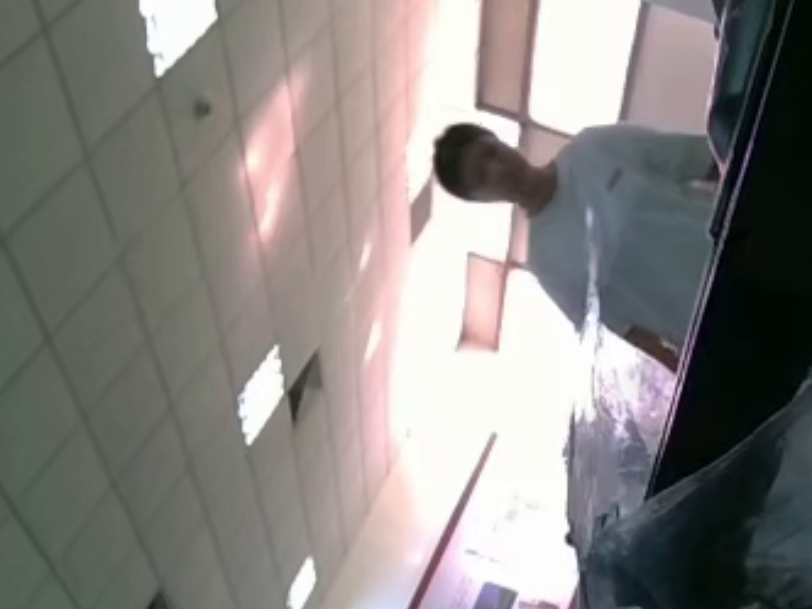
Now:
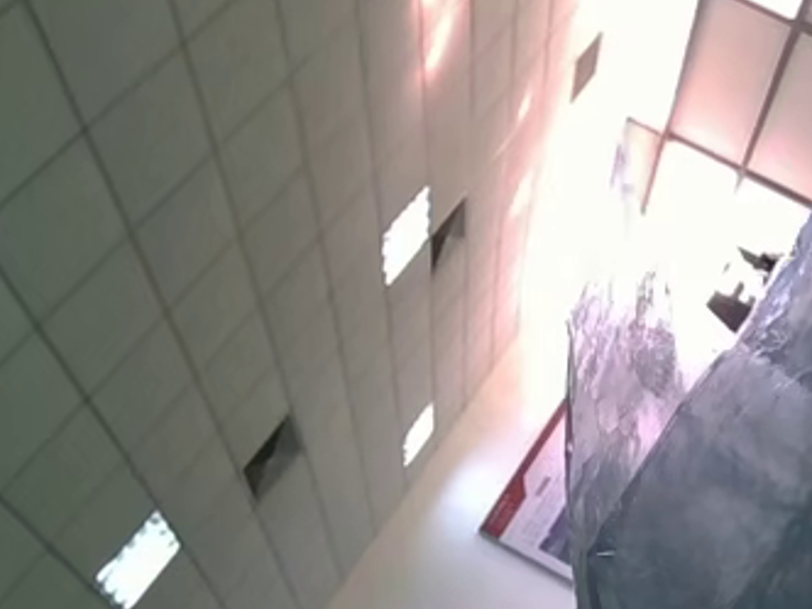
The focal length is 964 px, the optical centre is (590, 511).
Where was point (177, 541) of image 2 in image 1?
out of view
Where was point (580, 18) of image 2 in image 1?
[409, 167]
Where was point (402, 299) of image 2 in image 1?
[265, 457]
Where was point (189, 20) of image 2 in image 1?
[6, 217]
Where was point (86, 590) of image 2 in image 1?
out of view
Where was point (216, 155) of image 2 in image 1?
[50, 344]
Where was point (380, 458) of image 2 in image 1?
out of view
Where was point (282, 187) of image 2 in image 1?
[125, 365]
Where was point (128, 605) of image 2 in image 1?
out of view
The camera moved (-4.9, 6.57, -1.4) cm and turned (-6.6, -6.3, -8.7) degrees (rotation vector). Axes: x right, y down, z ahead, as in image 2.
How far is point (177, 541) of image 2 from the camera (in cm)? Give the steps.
Same point in image 1: out of view, so can't triangulate
Depth by eye ≈ 574.3 cm
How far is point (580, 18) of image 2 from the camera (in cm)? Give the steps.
Same point in image 1: (409, 167)
Lens distortion: small
Without the rotation = (409, 167) rotated by (6.6, 6.3, 8.7) degrees = (575, 24)
Parallax in y = 24 - 18 = 6 px, too small to triangulate
Depth by eye ≈ 738.1 cm
